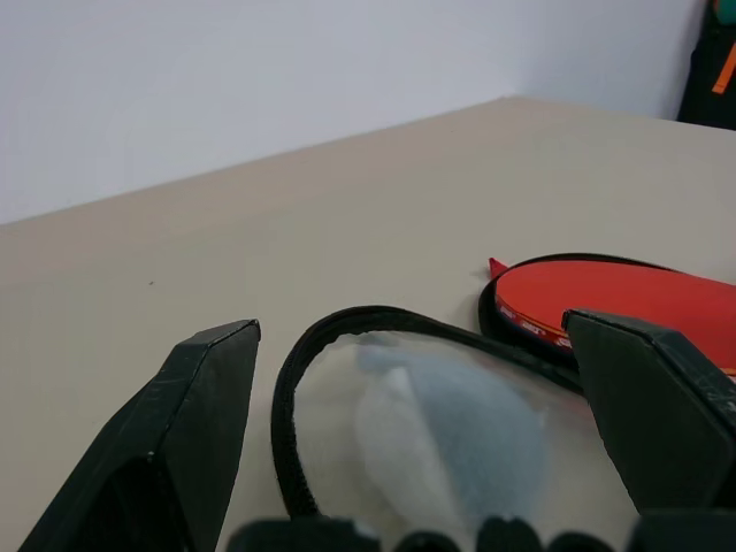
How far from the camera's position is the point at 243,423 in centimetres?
8.9

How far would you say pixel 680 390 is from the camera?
0.066m

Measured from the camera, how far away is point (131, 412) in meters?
0.063

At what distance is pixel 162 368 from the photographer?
72mm

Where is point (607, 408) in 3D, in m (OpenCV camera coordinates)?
(0.046, 0.025, 0.086)

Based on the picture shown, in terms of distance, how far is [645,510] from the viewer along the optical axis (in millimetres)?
75

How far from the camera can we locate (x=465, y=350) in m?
0.191

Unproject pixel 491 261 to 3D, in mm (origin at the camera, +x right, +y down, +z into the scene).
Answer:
(90, -13, 336)

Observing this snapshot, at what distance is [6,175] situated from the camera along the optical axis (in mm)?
510

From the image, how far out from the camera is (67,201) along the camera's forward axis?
554 mm

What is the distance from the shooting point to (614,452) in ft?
0.277
